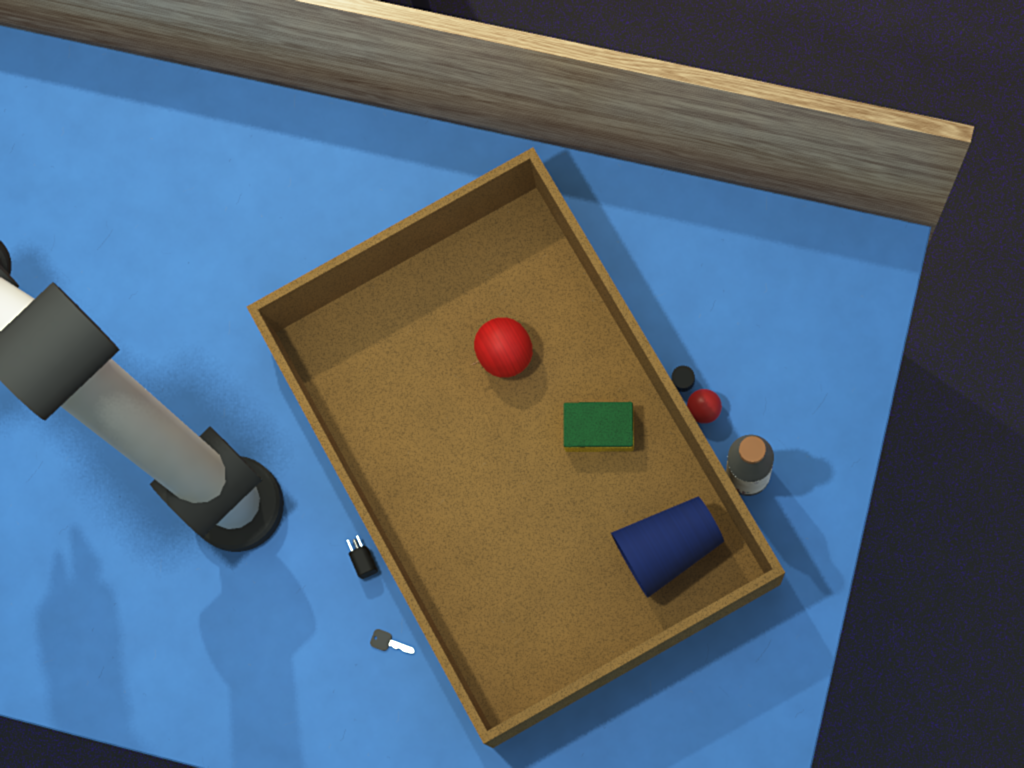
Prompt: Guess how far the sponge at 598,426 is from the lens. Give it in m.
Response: roughly 2.53 m

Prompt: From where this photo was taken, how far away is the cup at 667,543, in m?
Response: roughly 2.45 m

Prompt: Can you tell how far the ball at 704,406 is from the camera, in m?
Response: roughly 2.52 m

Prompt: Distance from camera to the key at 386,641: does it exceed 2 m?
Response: yep

